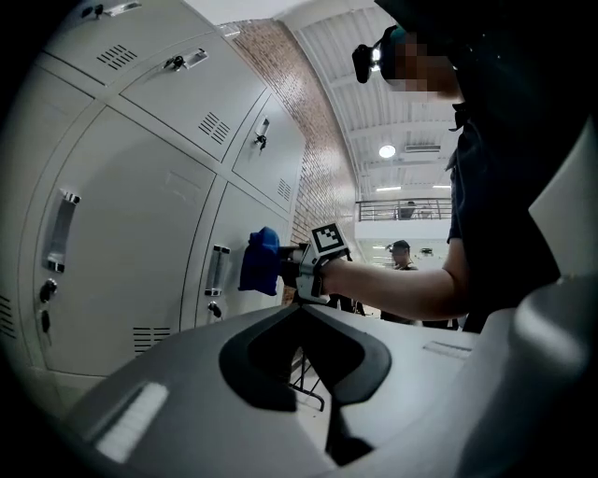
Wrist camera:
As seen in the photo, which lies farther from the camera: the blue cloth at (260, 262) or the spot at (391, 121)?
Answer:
The spot at (391, 121).
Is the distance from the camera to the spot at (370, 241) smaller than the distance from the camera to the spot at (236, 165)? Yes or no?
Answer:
No.
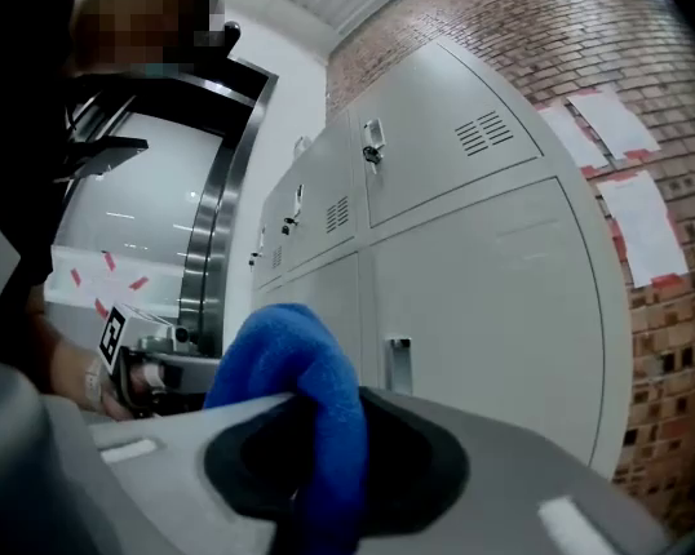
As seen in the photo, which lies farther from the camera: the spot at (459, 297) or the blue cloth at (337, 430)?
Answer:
The spot at (459, 297).
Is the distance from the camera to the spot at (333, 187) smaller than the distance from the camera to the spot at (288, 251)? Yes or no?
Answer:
Yes.
